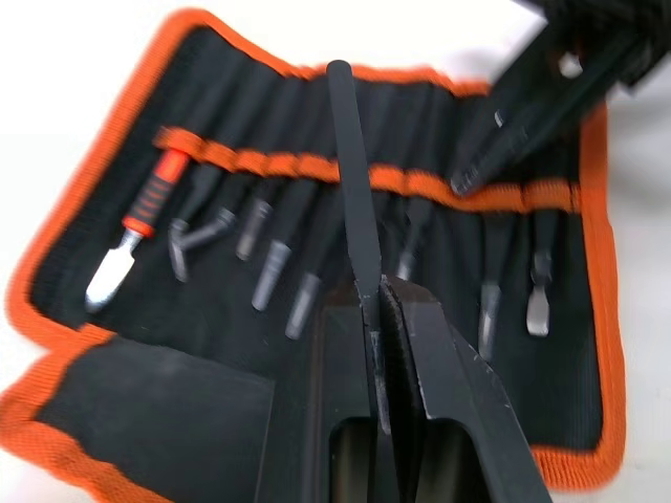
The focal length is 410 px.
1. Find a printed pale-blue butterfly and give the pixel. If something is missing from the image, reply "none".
none
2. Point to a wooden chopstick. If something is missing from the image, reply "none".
none
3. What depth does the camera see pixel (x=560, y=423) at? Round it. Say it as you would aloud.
five inches
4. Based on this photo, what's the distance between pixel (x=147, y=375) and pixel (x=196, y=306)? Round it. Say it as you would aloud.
one inch
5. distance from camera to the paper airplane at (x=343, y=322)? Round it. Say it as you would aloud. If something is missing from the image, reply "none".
none
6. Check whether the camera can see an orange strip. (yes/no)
yes
